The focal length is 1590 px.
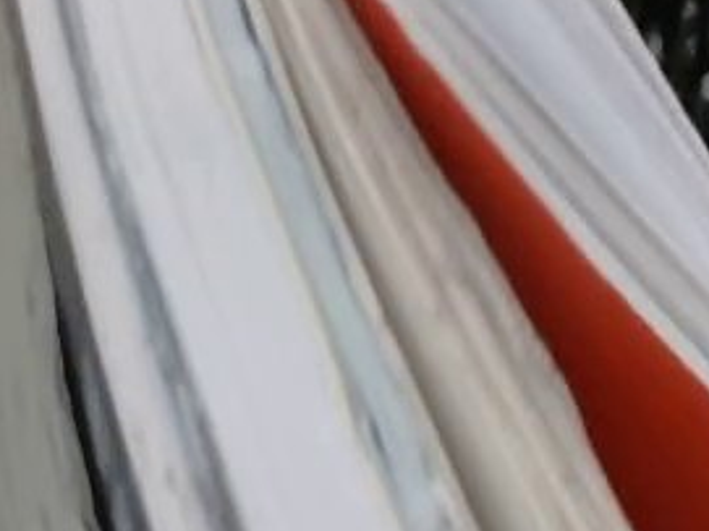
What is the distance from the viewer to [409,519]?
0.360 ft

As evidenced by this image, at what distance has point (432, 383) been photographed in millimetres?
120

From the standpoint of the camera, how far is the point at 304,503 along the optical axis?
109 mm

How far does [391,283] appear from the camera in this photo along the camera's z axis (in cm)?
12.3

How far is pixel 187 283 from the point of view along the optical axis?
118 mm

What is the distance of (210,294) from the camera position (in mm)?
117
